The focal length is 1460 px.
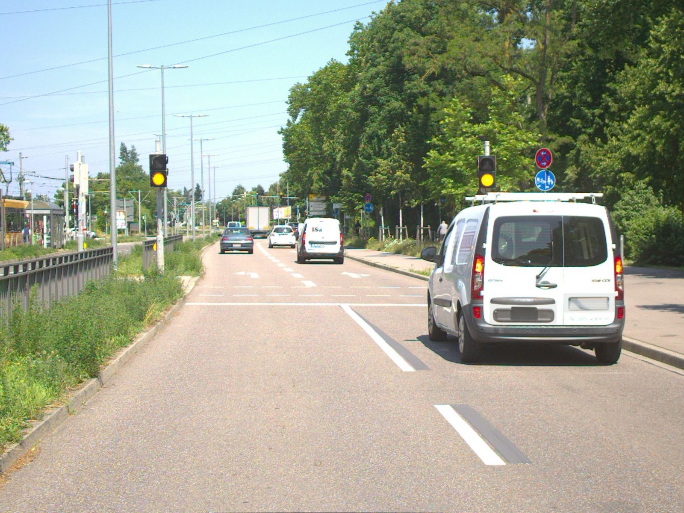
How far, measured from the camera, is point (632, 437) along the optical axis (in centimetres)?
1060

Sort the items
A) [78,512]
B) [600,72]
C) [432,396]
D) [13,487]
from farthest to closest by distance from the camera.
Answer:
[600,72] > [432,396] > [13,487] > [78,512]

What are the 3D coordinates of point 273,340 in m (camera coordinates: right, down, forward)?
(-0.90, 1.10, 19.25)

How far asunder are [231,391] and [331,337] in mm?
6412

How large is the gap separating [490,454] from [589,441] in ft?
3.56

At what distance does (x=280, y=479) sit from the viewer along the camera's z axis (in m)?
8.73

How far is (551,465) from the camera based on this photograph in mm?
9306

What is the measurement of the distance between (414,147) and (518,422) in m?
64.6

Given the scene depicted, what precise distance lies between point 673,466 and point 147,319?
11.1m

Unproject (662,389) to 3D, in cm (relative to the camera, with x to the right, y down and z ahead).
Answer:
(300, 124, 1376)

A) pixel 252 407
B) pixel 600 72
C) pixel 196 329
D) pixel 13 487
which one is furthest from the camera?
pixel 600 72

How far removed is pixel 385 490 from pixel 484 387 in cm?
553

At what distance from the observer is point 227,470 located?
9.07 meters

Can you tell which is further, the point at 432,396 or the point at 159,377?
the point at 159,377

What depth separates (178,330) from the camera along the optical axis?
20.9 meters

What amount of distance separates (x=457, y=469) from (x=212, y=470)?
59.8 inches

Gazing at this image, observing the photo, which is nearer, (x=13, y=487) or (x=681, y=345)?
(x=13, y=487)

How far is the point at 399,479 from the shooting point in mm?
8743

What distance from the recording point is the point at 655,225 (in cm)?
4420

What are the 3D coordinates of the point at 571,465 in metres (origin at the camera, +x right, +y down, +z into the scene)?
(1.46, 1.32, 9.33)

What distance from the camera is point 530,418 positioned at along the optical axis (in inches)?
458

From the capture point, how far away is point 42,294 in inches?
687

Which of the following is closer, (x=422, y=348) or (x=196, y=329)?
(x=422, y=348)
